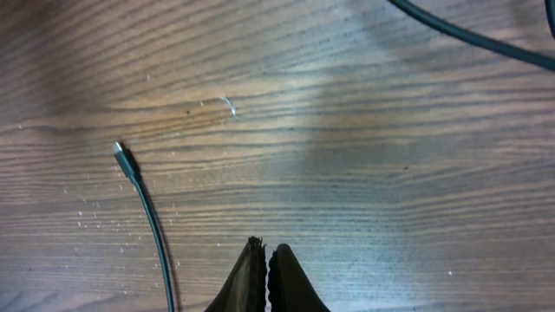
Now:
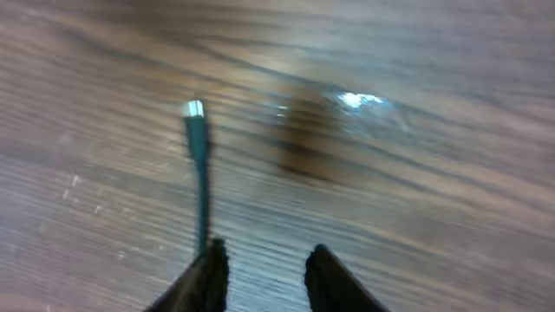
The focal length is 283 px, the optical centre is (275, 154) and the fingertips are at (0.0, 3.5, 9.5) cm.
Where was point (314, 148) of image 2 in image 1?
[191, 144]
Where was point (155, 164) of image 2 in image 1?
[115, 188]
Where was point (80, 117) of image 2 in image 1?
[67, 176]
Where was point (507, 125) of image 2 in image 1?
[291, 83]
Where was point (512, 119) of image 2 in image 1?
[292, 78]
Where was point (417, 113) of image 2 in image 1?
[235, 99]
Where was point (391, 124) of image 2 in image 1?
[226, 112]
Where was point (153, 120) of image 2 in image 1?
[102, 162]
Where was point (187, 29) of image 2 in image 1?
[96, 101]
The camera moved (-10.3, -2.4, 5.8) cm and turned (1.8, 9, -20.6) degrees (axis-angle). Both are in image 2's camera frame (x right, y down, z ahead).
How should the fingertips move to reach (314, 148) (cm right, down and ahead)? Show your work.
In image 1: (191, 144)
Lens distortion: small
Without the rotation = (191, 144) rotated by (-1.8, -9, 20.6) degrees = (149, 114)
Disparity in x = 149 - 314 = -165 px
Pixels from centre = 149 - 275 = -126 px
Depth = (focal length * move right - pixels from centre * move ahead) / disparity = (283 * (-10.3) - (-126) * 5.8) / (-165) = (-2914.9 - (-730.8)) / (-165) = -2184.1 / (-165) = 13.2 cm
Right of the camera = (x - centre x) * depth / focal length = (314 - 275) * 13.2 / 283 = 1.8 cm
Down from the camera = (y - centre y) * depth / focal length = (148 - 154) * 13.2 / 283 = -0.3 cm
Offset = (right, down, depth) - fingertips = (1.8, -0.3, 13.2) - (0.0, 3.5, 9.5) = (1.8, -3.8, 3.7) cm
Between the fingers? no
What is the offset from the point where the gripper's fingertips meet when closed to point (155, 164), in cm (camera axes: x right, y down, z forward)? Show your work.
In image 1: (115, 188)
Lens distortion: small
Without the rotation = (115, 188) rotated by (-1.8, -9, 20.6) degrees = (47, 127)
Disparity in x = 47 - 155 = -108 px
Pixels from centre = 47 - 275 = -228 px
Depth = (focal length * move right - pixels from centre * move ahead) / disparity = (283 * (-10.3) - (-228) * 5.8) / (-108) = (-2914.9 - (-1322.4)) / (-108) = -1592.5 / (-108) = 14.7 cm
Right of the camera = (x - centre x) * depth / focal length = (155 - 275) * 14.7 / 283 = -6.2 cm
Down from the camera = (y - centre y) * depth / focal length = (164 - 154) * 14.7 / 283 = 0.5 cm
Offset = (right, down, depth) - fingertips = (-6.2, 0.5, 14.7) - (0.0, 3.5, 9.5) = (-6.2, -3.0, 5.2) cm
Between the fingers? no
